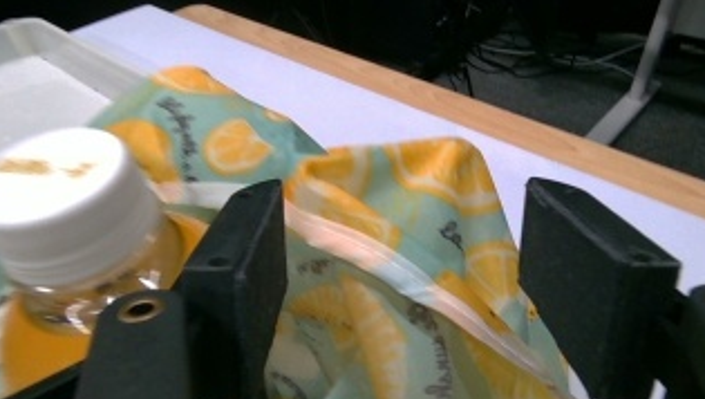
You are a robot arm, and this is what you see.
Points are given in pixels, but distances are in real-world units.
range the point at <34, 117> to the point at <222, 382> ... 18.0 in
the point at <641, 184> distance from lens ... 13.2 in
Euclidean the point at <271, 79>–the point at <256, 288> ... 16.0 in
